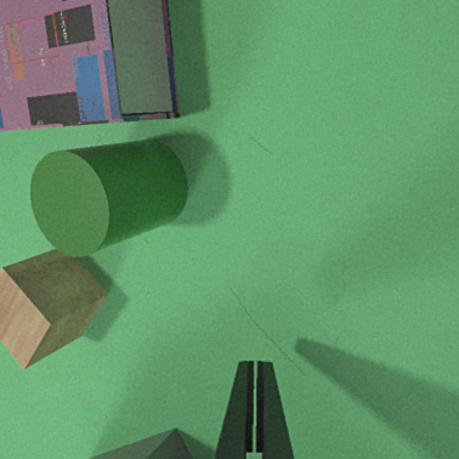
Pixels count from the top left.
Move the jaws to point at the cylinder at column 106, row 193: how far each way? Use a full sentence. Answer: Before approaching the cylinder at column 106, row 193, the arm must first move 42mm left and 53mm up.
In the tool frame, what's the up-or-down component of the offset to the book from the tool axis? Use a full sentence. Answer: Viewed through the wrist-mounted camera, the book is displaced vertically from the gripper's boresight by 94mm up.
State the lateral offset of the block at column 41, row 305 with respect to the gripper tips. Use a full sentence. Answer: For the fingers to line up with the block at column 41, row 305, the hand should shift 79mm left.
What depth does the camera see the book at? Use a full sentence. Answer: The camera is separated from the book by 148mm.
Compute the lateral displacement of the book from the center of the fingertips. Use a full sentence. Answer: Relative to the jaws, the side-to-side position of the book is 75mm left.
